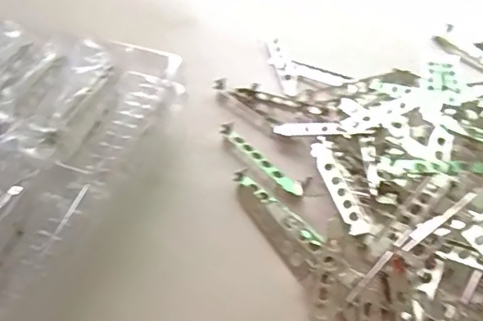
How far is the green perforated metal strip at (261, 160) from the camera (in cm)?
54.5
